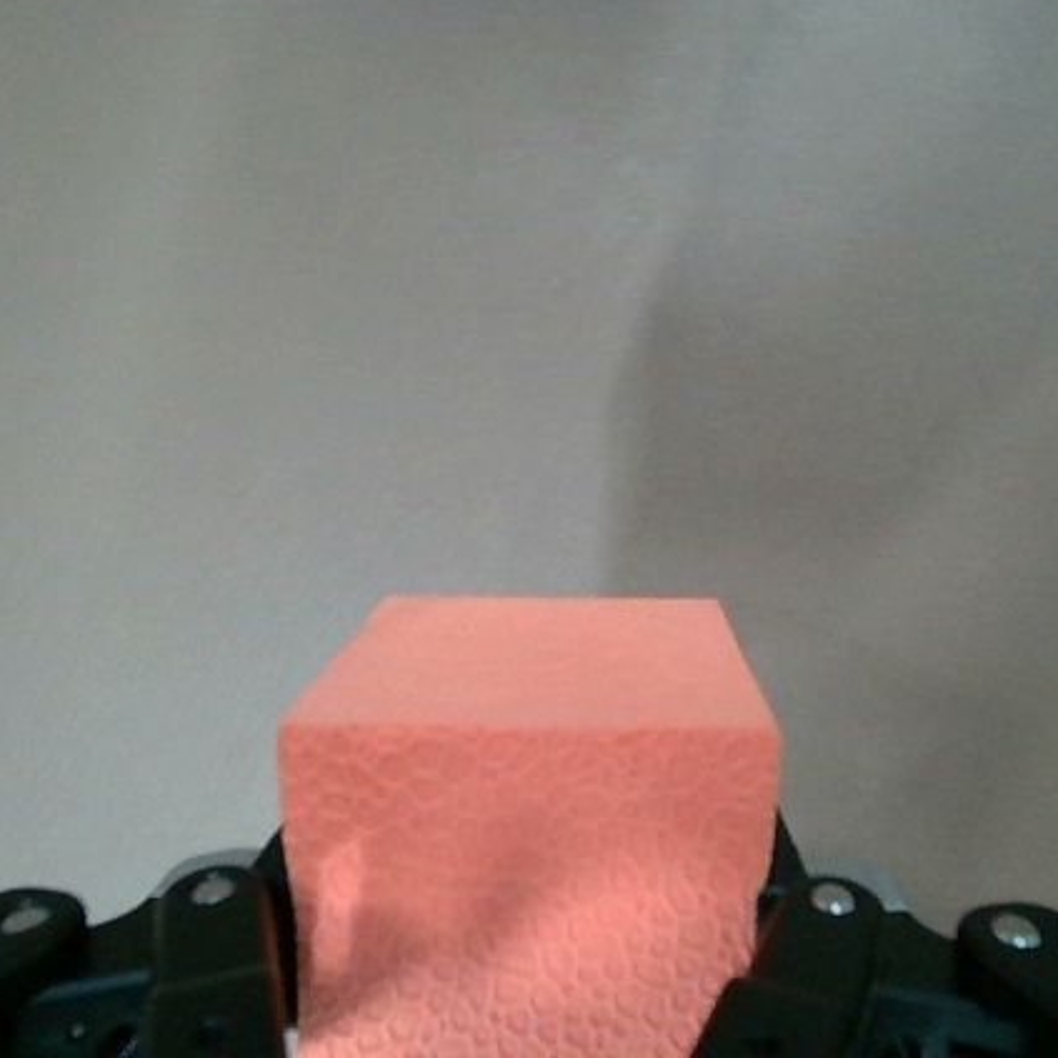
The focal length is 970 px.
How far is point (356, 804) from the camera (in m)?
0.113
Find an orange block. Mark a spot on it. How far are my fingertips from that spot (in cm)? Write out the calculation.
Where the fingertips would meet: at (544, 835), depth ~ 16.4 cm
Orange block: at (529, 784), depth ~ 11.3 cm
Forward = object depth - fingertip depth = 11.3 - 16.4 = -5.1 cm
Right of the fingertips ~ 0.1 cm
Down from the fingertips ~ -2.5 cm
Total distance = sqrt(forward**2 + right**2 + down**2) = sqrt((-5.1)**2 + 0.1**2 + (-2.5)**2) = 5.7 cm
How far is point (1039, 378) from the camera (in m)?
0.236
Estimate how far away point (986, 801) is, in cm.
24.8
